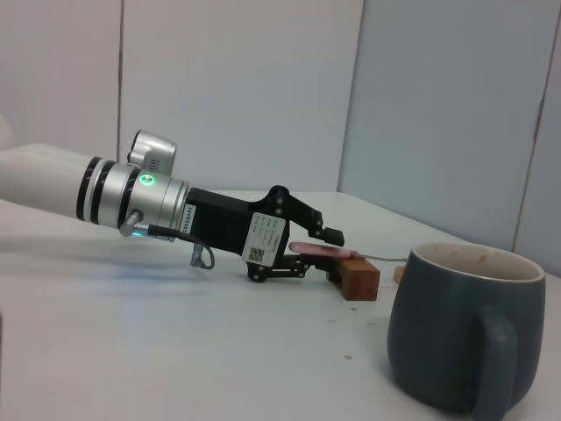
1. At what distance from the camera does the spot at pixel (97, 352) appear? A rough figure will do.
35 cm
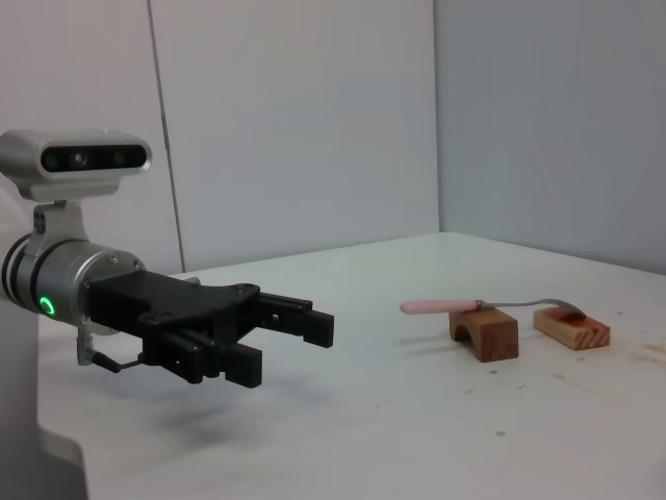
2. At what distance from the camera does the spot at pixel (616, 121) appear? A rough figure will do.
71 cm
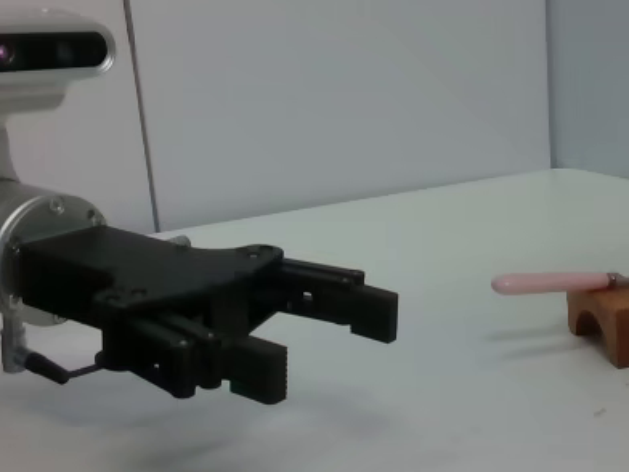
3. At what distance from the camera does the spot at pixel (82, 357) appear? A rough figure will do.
56 cm
